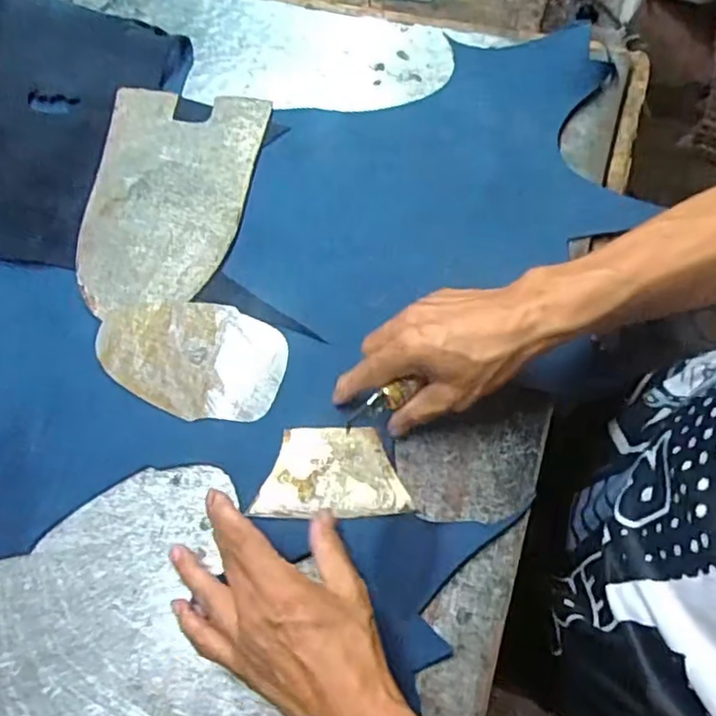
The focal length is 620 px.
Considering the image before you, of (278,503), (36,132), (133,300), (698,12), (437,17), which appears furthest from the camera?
(698,12)

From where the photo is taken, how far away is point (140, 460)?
0.46m

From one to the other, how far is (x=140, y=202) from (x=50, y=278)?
10.1cm

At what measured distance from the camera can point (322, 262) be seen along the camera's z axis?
538 millimetres

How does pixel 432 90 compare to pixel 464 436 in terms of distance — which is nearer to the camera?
pixel 464 436

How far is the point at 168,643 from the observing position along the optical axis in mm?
410

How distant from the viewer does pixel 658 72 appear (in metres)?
1.86

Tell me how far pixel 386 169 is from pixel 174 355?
0.858 feet

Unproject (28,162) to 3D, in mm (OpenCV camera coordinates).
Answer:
(-310, -185, 587)

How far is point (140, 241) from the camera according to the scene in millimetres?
535

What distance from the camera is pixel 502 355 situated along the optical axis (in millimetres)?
389

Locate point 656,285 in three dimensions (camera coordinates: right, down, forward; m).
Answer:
(0.174, -0.042, 0.362)

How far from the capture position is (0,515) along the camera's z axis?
445 mm

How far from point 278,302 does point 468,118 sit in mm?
262

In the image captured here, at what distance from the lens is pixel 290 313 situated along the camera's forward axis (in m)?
0.51

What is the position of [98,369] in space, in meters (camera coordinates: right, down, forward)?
(-0.201, 0.009, 0.483)

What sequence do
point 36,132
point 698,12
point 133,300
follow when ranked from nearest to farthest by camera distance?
point 133,300
point 36,132
point 698,12

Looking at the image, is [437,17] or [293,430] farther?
[437,17]

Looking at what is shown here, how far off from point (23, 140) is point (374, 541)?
1.632 ft

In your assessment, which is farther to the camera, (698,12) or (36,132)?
(698,12)

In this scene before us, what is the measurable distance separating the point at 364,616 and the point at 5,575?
25.6 cm

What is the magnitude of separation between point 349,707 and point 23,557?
25.8cm

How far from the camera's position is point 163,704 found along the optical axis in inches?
15.50
